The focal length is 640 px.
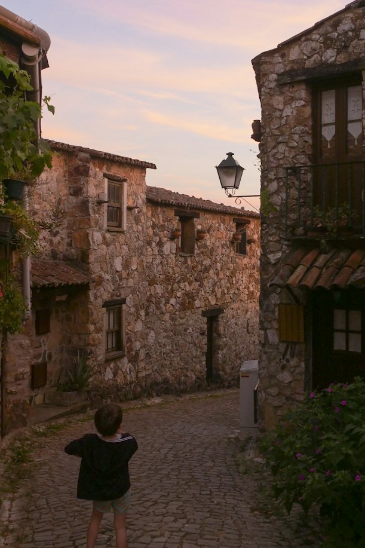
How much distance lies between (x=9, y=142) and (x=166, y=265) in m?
11.7

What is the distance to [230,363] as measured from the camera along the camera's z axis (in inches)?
772

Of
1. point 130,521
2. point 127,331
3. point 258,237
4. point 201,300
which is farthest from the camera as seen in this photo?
point 258,237

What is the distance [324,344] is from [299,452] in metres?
3.18

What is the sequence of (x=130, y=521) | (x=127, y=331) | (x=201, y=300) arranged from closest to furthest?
(x=130, y=521), (x=127, y=331), (x=201, y=300)

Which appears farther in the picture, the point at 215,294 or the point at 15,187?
the point at 215,294

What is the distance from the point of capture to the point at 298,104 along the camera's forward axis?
28.8ft

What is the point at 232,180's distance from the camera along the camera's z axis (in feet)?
35.1

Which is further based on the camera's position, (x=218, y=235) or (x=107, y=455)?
(x=218, y=235)

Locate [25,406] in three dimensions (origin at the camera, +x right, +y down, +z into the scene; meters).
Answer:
(-2.54, 2.15, 10.53)

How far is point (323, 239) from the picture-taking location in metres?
8.21

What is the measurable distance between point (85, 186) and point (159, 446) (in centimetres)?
575

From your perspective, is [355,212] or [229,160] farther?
[229,160]

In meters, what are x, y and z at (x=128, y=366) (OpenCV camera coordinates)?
(-1.23, 2.09, 14.76)

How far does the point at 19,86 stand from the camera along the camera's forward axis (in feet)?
17.6

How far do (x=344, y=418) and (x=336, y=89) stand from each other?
4817 millimetres

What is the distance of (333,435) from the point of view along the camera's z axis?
5249 mm

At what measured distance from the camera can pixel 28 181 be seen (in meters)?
8.41

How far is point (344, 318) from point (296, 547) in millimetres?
3682

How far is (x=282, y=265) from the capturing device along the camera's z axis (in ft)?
28.7

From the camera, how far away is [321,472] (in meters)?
5.35

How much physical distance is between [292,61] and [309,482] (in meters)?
5.92

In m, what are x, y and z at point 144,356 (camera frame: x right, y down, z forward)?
(-0.90, 1.96, 15.43)
